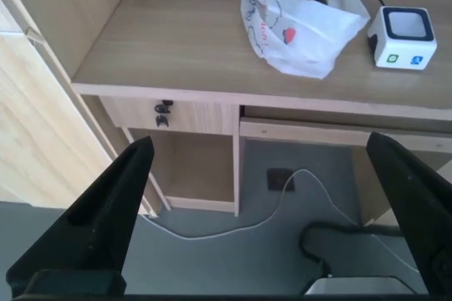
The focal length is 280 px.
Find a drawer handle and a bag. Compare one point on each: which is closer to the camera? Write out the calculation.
Drawer handle: pixel (161, 108), depth ≈ 52.9 cm
Bag: pixel (301, 30), depth ≈ 43.9 cm
Compare the depths: 43.9 < 52.9
Closer: bag
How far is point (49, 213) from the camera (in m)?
1.095
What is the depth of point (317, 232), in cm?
103.5
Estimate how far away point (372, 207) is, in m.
0.978
